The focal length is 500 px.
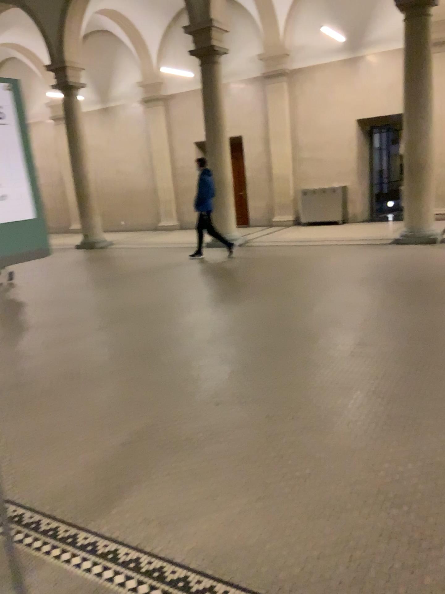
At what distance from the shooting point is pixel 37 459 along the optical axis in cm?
297

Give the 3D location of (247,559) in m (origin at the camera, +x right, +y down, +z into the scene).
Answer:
(0.11, 1.11, 2.05)

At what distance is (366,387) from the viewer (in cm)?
352

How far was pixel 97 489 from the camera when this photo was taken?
2.61 m

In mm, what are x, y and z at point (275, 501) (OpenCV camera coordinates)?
(263, 1017, 2396)

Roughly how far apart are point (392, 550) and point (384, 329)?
2798 millimetres

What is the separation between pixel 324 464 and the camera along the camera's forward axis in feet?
8.73

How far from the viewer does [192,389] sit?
3.75 m

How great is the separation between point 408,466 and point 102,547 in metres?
1.56

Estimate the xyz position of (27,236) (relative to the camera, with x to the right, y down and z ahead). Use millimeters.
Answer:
(-441, -122, 1129)

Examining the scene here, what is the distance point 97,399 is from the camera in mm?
3742

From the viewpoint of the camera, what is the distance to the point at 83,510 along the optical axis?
2.46 metres

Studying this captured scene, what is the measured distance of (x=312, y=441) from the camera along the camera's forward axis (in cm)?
290

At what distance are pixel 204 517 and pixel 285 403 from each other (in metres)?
1.22

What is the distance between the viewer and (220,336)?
191 inches

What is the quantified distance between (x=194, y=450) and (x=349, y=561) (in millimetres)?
1144

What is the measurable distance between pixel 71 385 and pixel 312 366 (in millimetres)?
1961
